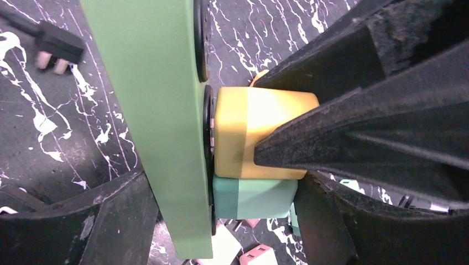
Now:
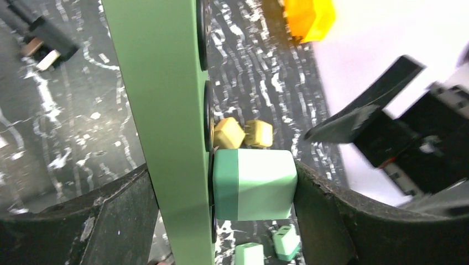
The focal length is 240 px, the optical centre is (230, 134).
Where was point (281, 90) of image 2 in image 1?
[323, 31]
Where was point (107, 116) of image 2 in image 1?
hidden
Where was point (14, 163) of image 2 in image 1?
[66, 142]
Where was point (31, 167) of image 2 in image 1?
[81, 144]
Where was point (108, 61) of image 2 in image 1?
hidden
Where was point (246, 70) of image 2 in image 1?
[279, 15]
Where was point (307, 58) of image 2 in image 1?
out of view
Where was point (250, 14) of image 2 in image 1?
out of view
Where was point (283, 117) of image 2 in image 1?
hidden
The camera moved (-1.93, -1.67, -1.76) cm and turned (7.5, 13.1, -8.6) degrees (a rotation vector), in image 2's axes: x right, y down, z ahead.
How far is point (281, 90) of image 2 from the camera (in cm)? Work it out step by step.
In image 1: (323, 31)
Lens distortion: small
With the camera's turn undone = (323, 31) rotated by (-7.5, -13.1, 8.6) degrees = (272, 81)
Shift in x = 272 − 281 = -9 px, too small to triangulate
Depth ≈ 51.4 cm
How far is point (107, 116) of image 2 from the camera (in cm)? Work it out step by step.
In image 1: hidden, so can't triangulate
Depth ≈ 25.2 cm
